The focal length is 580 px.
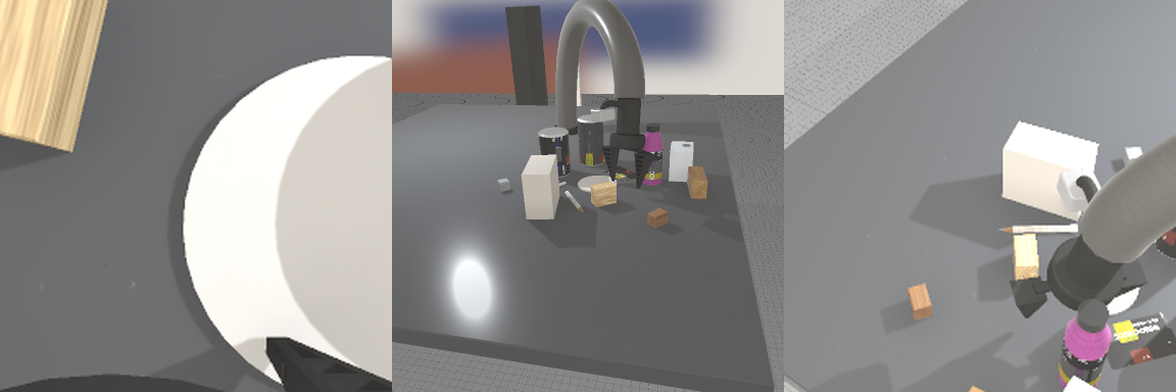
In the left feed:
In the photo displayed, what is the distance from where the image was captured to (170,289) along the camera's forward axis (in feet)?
0.534

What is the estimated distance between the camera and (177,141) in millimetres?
162

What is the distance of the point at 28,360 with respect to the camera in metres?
0.162

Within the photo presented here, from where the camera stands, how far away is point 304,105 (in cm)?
15.8

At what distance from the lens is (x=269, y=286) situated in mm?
159

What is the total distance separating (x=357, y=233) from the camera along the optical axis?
0.159 meters

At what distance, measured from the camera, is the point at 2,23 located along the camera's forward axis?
0.396 ft
